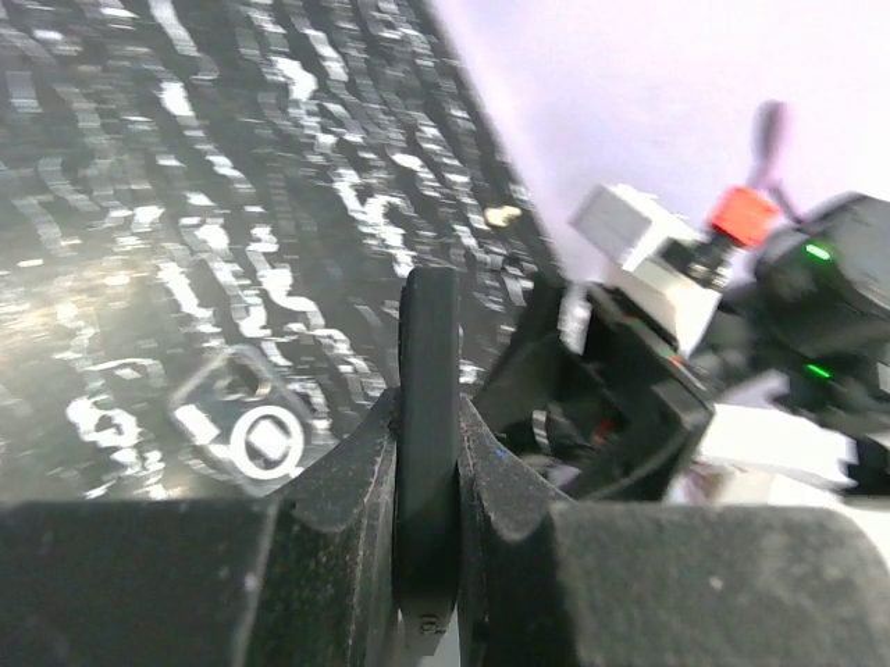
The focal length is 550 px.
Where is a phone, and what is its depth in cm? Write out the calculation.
Pixel: (427, 403)
Opposite edges: (425, 634), (430, 267)
Size in the image = √((430 − 425)² + (634 − 267)²) = 367 px
True size ≈ 7.7 cm
Distance from the camera = focal length × true size ÷ size in the image = 550 × 7.7 ÷ 367 = 11.5 cm
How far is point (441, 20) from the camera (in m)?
0.671
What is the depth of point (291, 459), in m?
0.435
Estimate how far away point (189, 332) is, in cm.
39.8
